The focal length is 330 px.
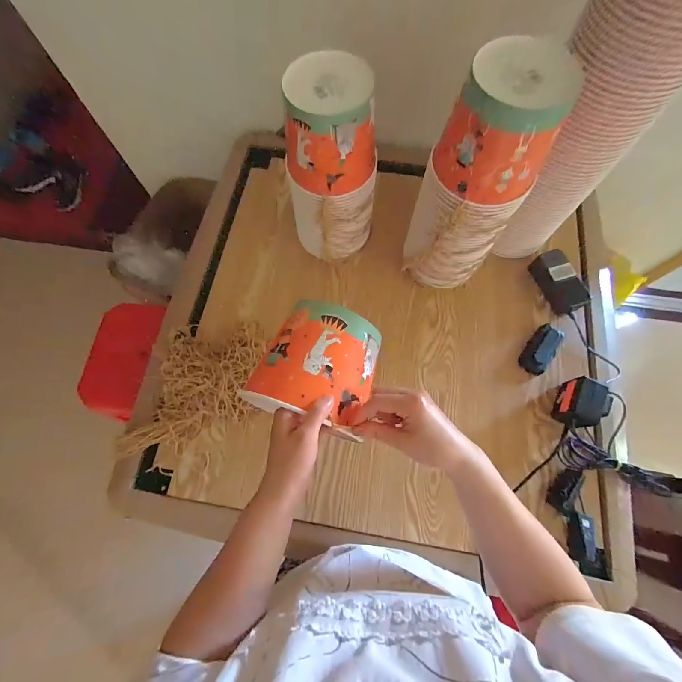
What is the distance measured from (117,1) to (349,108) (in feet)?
1.552

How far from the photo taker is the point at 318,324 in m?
0.389

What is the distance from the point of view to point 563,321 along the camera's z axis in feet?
2.294

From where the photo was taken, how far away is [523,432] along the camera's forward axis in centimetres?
62.4

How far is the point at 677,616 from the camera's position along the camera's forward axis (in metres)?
0.853

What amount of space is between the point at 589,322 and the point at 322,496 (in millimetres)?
649

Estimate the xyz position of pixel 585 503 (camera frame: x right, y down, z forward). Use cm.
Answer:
(42.2, 28.0, 57.5)

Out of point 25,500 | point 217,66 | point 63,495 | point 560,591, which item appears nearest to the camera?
point 560,591

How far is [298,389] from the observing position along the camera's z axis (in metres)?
0.354

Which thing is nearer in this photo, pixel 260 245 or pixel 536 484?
pixel 536 484

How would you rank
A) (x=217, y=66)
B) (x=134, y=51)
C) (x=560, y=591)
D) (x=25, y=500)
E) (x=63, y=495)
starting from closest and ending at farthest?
(x=560, y=591) → (x=25, y=500) → (x=63, y=495) → (x=134, y=51) → (x=217, y=66)

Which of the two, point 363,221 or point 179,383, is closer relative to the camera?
point 179,383

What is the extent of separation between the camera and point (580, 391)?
1.966 ft

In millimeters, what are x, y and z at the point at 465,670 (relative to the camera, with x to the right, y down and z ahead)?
(89, 236, 239)

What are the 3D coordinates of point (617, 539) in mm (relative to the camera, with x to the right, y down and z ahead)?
(481, 345, 580)

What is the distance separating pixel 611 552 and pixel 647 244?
1.163 meters

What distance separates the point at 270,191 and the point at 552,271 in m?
0.655

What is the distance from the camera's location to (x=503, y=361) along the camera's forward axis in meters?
0.672

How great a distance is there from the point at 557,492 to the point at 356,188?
63.6 cm

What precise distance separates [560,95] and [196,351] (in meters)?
0.659

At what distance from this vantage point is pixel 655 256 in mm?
1202

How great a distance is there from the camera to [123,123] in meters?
0.657
